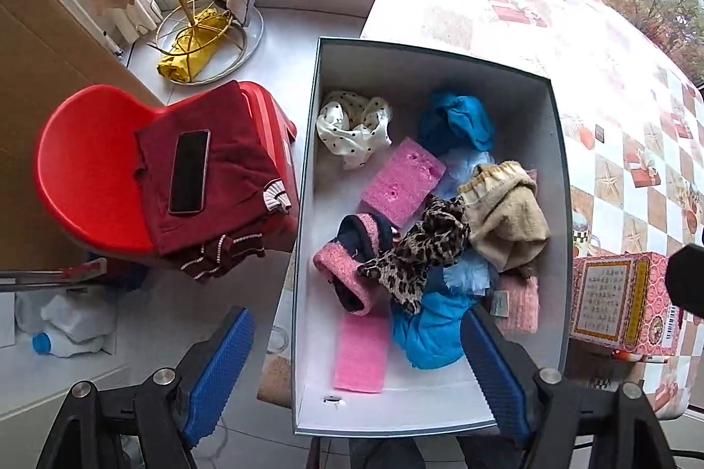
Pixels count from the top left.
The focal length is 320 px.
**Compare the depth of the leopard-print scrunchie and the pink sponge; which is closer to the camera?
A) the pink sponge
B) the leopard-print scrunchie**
B

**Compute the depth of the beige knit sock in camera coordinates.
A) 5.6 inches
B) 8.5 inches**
B

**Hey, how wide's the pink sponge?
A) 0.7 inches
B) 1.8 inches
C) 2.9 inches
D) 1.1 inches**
B

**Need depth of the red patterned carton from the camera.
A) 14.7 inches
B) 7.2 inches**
B

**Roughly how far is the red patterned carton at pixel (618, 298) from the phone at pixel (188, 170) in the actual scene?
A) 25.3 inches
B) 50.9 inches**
A

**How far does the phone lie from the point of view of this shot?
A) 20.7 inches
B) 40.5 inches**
A

